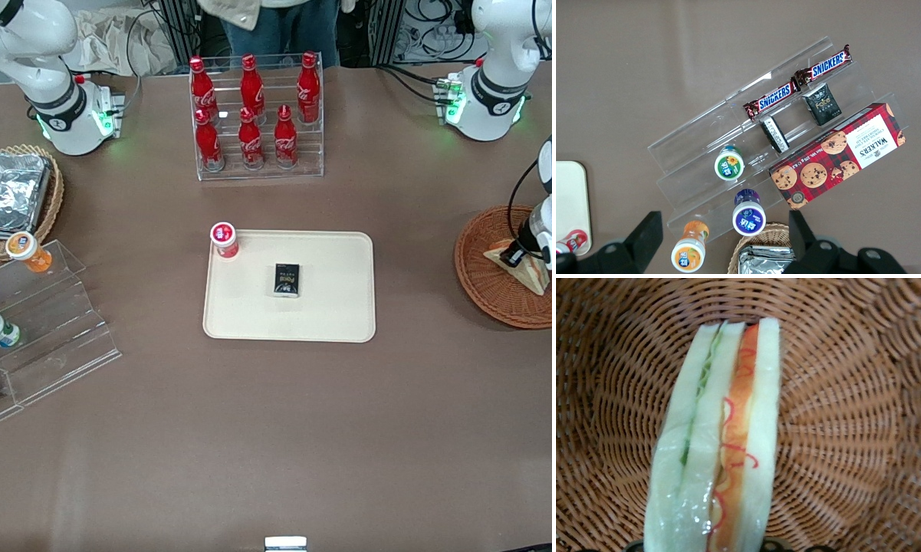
The depth of point column 799, row 465 is 0.200 metres.
The depth of the basket at column 865, row 419 is 0.184 metres.
The depth of point column 897, row 402 is 0.180 metres.
The depth of point column 705, row 295 is 0.189 metres.
The depth of point column 641, row 359 is 0.203 metres.
The depth of point column 879, row 492 is 0.190 metres.
Looking through the camera, point column 790, row 323 is about 0.185 metres away.
